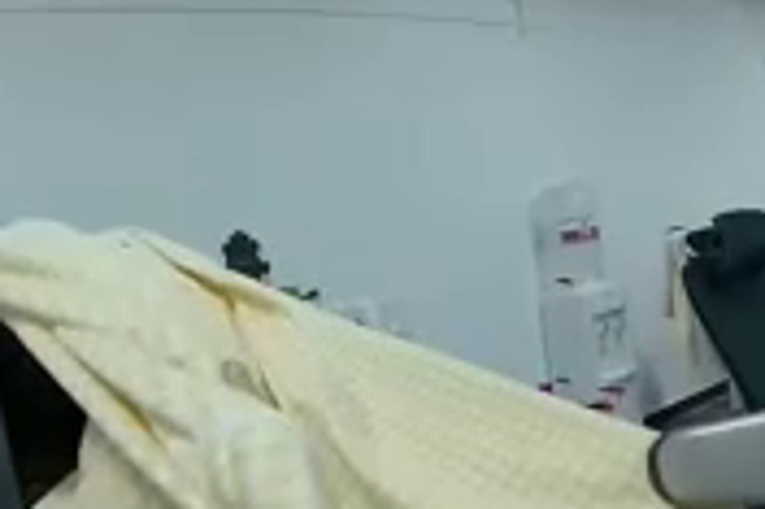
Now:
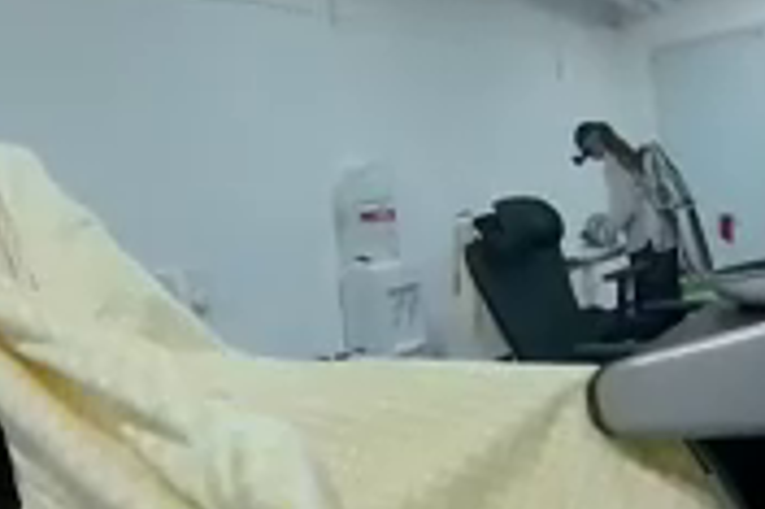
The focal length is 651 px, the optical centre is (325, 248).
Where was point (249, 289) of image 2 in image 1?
[448, 315]
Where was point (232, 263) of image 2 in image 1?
[429, 288]
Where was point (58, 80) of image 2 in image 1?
[247, 110]
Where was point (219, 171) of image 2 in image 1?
[413, 194]
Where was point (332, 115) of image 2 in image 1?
[528, 129]
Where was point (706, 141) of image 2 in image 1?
out of view
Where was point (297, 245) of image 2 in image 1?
[497, 268]
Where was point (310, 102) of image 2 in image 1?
[504, 117]
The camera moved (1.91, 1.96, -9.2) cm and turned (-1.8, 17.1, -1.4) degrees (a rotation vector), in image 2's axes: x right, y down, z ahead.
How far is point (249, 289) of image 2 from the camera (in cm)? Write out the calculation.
Match in image 1: (448, 315)
Lens distortion: small
With the camera's turn undone = (448, 315) rotated by (1.8, -17.1, 1.4) degrees = (251, 294)
Shift in y = 294 - 289 = 5 px, too small to triangulate
Depth by eye ≈ 288.7 cm
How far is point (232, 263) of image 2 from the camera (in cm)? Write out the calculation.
Match in image 1: (429, 288)
Lens distortion: small
With the camera's turn undone = (429, 288) rotated by (1.8, -17.1, 1.4) degrees = (232, 267)
Shift in y = 267 - 263 = 4 px, too small to triangulate
Depth by eye ≈ 283.3 cm
